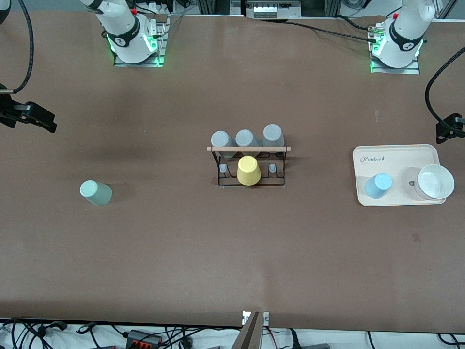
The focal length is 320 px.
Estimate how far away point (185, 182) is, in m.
1.11
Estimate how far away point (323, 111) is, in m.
1.20
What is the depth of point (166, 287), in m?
0.99
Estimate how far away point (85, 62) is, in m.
1.28
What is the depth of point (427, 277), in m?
1.00
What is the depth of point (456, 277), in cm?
100.6
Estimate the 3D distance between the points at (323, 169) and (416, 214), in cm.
34.9
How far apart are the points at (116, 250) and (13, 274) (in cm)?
32.5
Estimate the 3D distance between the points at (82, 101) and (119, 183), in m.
0.38
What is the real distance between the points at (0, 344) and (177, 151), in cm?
79.1
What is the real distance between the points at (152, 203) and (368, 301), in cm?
77.5
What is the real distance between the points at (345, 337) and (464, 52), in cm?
119.0
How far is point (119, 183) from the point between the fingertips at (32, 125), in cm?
43.5
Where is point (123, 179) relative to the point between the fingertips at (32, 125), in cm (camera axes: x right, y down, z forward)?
1.8, 12.5, 41.7
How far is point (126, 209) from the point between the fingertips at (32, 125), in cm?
44.5
